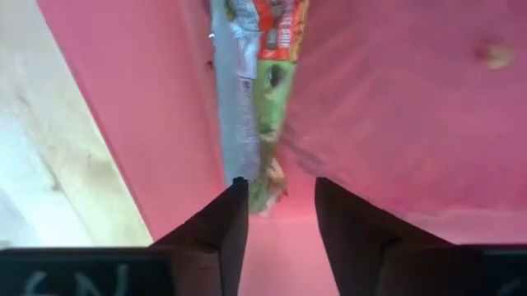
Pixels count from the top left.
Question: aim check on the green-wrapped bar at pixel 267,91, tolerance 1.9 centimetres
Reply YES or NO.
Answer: NO

